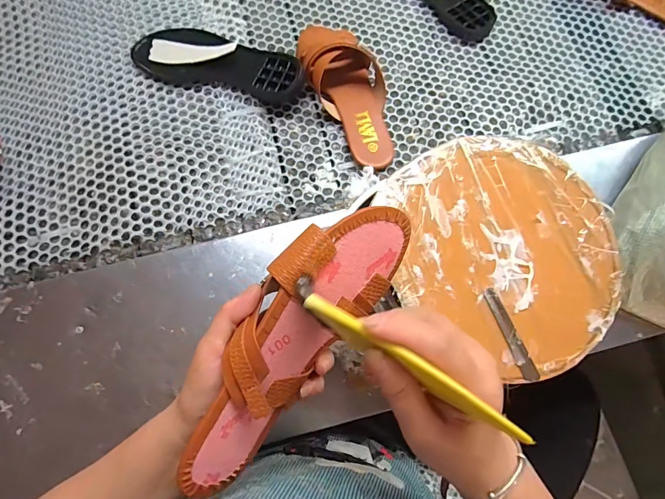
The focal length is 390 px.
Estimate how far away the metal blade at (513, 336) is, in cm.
36.9
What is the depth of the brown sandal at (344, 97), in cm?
52.1
